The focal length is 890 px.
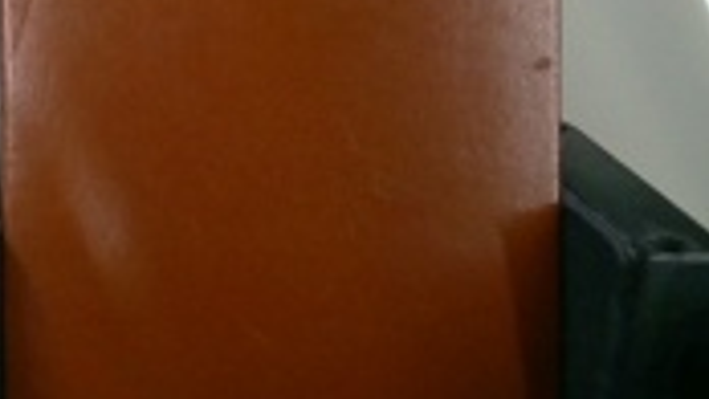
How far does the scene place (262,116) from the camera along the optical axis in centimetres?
7.6

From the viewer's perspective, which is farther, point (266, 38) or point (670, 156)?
point (670, 156)

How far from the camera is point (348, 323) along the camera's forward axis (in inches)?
3.11

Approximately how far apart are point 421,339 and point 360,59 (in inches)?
0.98

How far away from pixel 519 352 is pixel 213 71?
36mm

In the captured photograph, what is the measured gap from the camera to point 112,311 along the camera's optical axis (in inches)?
2.94

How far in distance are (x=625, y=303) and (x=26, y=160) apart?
49 millimetres

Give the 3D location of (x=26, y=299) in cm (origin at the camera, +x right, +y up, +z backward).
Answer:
(-2.8, -0.9, -7.3)

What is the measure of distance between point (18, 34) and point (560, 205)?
4.9 centimetres

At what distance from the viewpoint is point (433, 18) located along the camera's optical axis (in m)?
0.08

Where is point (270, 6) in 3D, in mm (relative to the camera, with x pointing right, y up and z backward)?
(-7, 17, -75)

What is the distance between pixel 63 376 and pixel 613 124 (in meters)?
0.10

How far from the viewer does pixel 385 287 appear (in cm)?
7.9

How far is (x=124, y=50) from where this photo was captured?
72mm

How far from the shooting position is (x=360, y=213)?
7.8cm

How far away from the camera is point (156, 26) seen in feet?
0.24

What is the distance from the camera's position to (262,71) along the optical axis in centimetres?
7.5

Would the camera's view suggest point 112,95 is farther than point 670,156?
No

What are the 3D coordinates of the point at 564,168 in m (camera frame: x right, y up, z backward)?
(0.019, 0.003, -0.088)
